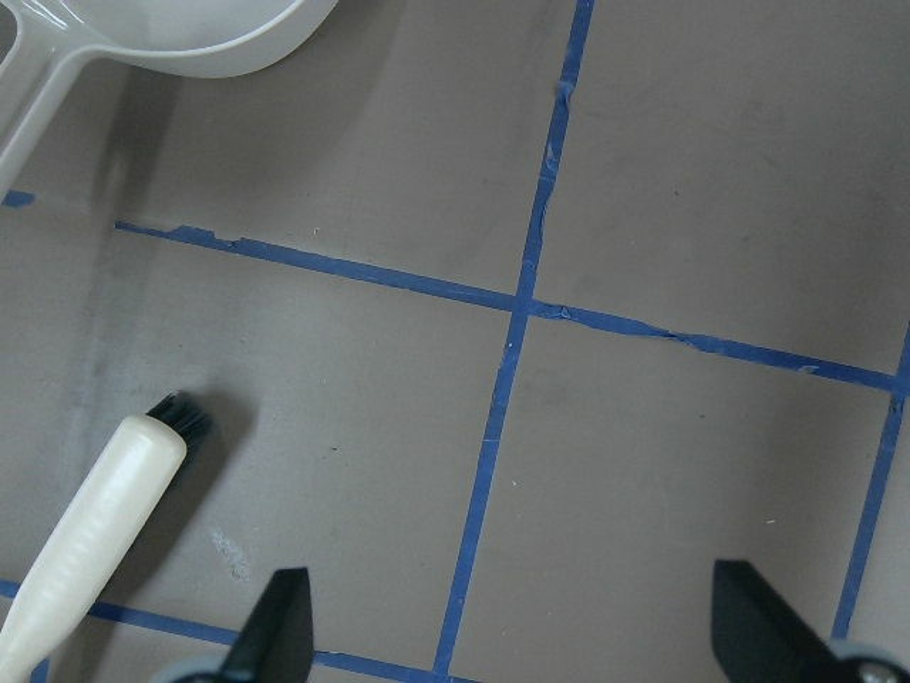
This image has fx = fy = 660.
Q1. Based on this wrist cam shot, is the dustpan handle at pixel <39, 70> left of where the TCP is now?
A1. Yes

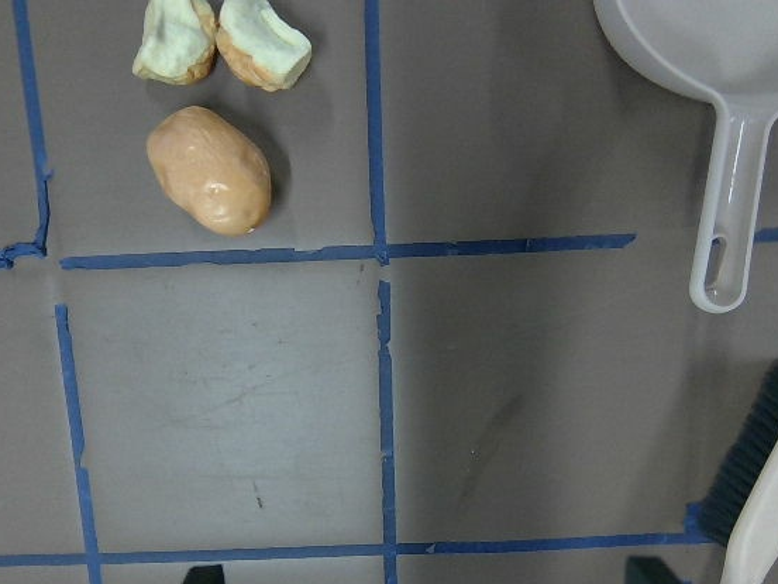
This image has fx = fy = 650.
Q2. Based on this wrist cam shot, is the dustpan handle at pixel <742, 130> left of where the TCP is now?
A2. No

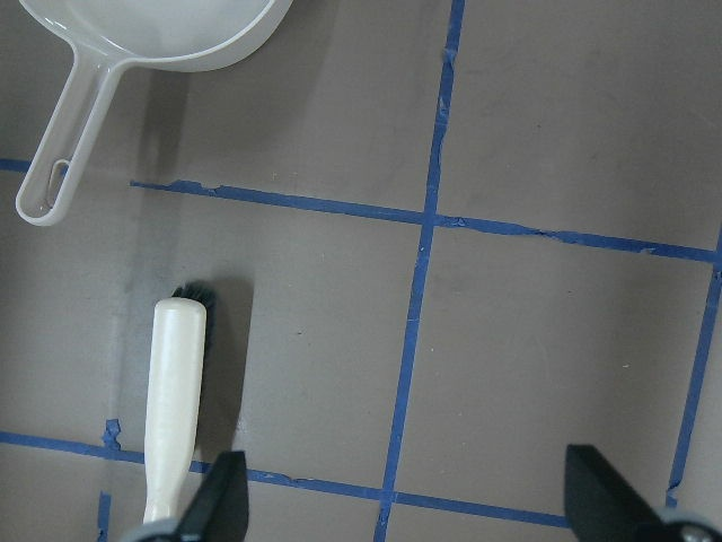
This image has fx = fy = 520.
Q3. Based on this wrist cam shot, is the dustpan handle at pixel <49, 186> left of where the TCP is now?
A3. Yes

